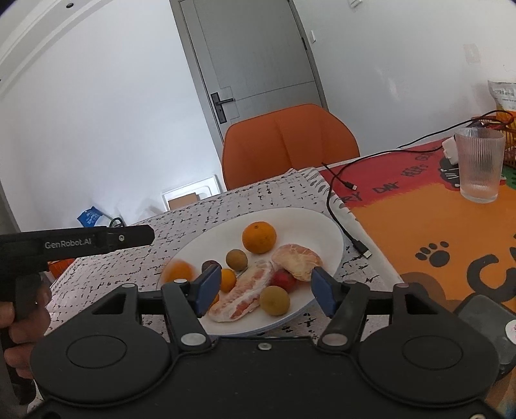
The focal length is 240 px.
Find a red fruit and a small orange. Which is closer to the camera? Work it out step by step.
Red fruit: at (283, 279), depth ≈ 21.6 cm
Small orange: at (258, 236), depth ≈ 28.8 cm
Comparison: 21.6 < 28.8
Closer: red fruit
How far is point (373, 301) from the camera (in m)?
0.08
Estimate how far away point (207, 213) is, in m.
0.49
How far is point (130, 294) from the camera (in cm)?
7.6
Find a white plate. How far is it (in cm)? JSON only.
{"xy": [309, 228], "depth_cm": 27.9}
